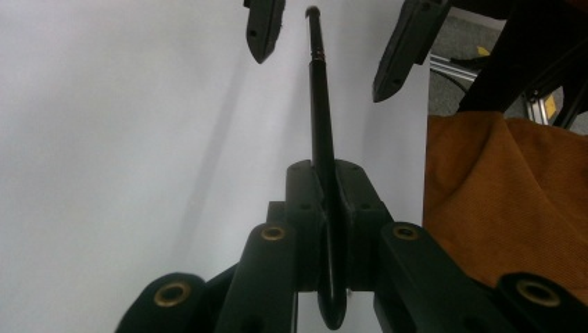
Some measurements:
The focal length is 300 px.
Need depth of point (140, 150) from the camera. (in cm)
Estimated at 18.1 centimeters.

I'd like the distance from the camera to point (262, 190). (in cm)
Around 18.4 centimeters.

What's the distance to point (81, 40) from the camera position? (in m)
Approximately 0.207 meters.

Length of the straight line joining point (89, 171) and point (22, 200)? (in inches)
Somewhere around 1.3 inches.

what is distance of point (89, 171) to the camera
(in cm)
Point (89, 171) sits about 17.1 centimeters away.

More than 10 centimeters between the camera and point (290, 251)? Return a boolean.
false

